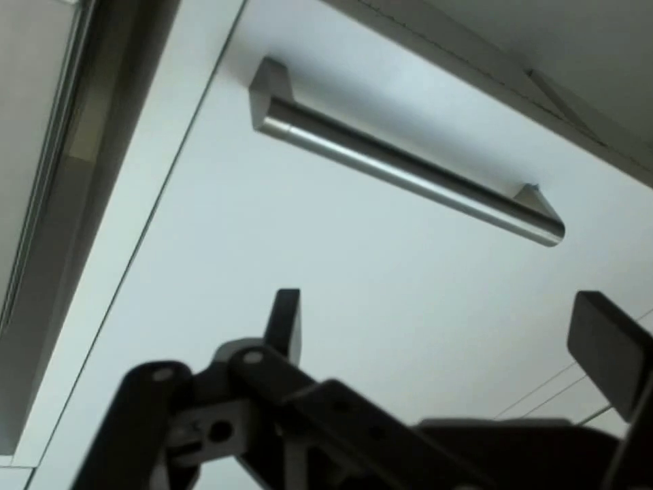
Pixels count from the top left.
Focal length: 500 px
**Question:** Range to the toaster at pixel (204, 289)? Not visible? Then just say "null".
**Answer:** null

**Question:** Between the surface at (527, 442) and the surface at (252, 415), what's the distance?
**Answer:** About 6.0 centimeters

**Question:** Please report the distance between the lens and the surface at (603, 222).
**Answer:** About 30.3 centimeters

